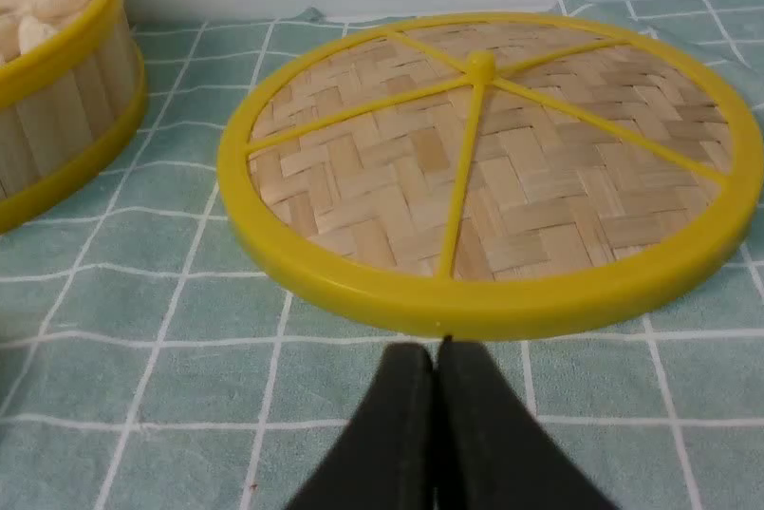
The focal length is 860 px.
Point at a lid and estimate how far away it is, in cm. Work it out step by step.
Position in the image: (493, 169)
Edge pixels: (218, 177), (763, 177)
Size in the image = 763 - 218 = 545 px
True size ≈ 22.7 cm
Depth = focal length * true size / size in the image = 860 * 22.7 / 545 = 35.8 cm
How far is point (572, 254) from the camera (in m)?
0.32
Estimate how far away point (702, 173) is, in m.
0.35
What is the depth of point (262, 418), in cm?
29.2
